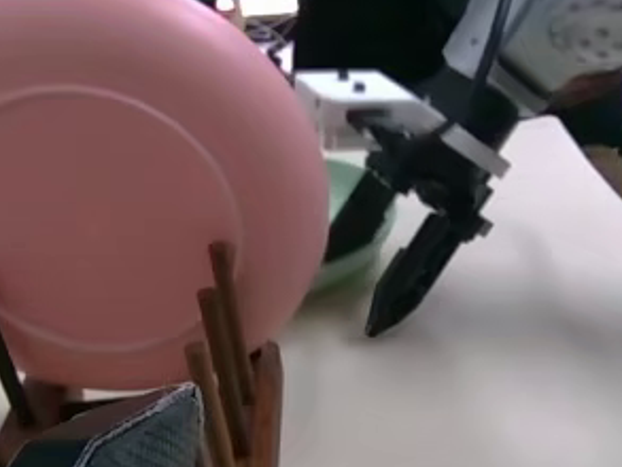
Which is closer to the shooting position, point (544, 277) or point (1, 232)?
point (1, 232)

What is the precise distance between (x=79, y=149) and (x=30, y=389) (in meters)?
0.131

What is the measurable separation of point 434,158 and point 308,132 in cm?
9.2

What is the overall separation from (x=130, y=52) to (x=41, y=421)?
0.178 m

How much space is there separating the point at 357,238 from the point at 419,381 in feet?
0.385

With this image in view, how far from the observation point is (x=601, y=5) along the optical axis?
383 mm

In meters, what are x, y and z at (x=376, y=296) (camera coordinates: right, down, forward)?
(0.036, 0.035, 0.461)

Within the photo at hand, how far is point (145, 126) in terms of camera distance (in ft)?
1.101

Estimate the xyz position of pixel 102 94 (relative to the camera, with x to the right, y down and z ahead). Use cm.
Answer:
(-7.6, -5.0, 32.8)

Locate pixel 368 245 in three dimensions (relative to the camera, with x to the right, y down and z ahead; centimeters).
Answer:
(3.5, 0.8, 50.9)

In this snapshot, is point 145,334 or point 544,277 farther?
point 544,277

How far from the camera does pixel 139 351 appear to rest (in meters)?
0.389

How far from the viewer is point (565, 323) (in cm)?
44.9

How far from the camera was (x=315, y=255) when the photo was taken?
15.31 inches

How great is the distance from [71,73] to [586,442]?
0.856 feet

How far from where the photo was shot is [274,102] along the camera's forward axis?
34.6 cm

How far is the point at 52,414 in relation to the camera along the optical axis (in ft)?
1.303

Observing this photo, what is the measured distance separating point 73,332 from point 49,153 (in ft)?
0.278

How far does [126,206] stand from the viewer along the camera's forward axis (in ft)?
1.156

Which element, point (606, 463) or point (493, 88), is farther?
point (493, 88)

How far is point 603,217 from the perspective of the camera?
56.9 cm
